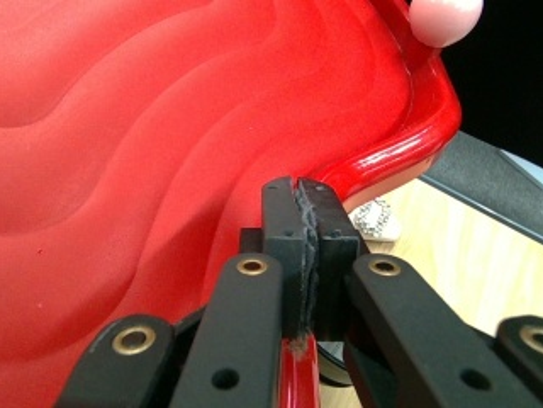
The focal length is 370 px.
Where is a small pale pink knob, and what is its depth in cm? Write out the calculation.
Pixel: (443, 19)
Endpoints: (411, 23), (474, 23)
Span in the image = 474 - 411 = 63 px
True span ≈ 2.6 cm
Depth = focal length * true span / span in the image = 370 * 2.6 / 63 = 15.3 cm
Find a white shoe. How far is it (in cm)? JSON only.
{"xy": [374, 220], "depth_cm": 47.0}
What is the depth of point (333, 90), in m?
0.167
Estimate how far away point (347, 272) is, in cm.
8.1
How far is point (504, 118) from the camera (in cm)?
106.3
